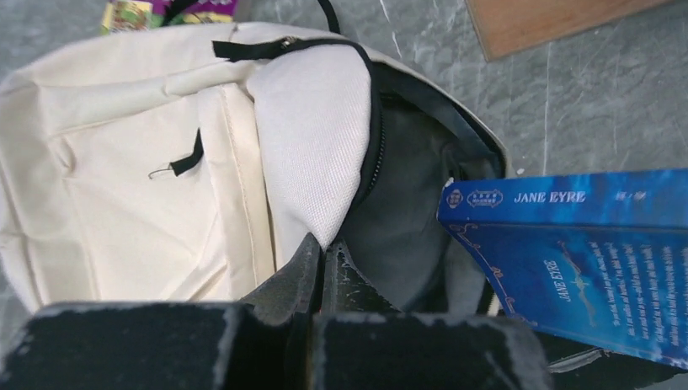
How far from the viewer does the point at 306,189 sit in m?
0.147

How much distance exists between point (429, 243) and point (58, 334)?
33.8 cm

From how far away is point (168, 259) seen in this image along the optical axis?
33.3 centimetres

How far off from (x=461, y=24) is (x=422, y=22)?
0.043 metres

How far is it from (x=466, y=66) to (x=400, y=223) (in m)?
0.185

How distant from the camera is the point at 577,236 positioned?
0.160 metres

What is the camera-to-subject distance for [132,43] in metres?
0.309

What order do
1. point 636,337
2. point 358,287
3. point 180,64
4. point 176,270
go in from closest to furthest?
point 358,287 < point 636,337 < point 180,64 < point 176,270

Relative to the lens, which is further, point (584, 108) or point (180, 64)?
point (584, 108)

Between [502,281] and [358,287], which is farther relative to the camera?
[502,281]

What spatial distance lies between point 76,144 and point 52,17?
0.158 meters

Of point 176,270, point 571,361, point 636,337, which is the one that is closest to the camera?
point 636,337

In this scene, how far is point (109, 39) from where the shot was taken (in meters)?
0.310

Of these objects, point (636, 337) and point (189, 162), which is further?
point (189, 162)

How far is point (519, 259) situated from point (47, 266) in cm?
38.5

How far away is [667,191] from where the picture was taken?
134 millimetres

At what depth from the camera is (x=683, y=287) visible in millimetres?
159

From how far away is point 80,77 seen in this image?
324 millimetres

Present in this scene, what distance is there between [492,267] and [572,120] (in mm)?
258

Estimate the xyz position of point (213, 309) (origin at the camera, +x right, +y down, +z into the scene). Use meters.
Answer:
(-0.012, 0.011, 0.034)

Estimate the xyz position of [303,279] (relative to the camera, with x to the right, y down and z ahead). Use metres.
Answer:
(-0.010, 0.022, 0.094)

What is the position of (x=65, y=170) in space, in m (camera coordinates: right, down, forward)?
(-0.264, -0.023, 0.340)

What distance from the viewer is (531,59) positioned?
1.279ft
